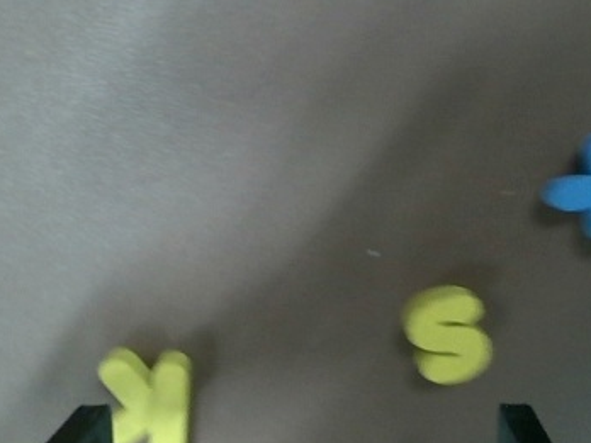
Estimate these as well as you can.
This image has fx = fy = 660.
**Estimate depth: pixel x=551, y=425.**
approx. 19.0 cm

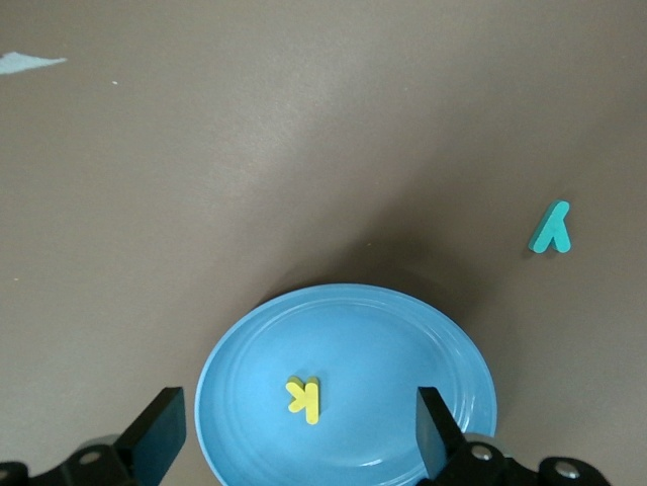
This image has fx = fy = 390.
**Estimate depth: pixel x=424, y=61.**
approx. 22.4 cm

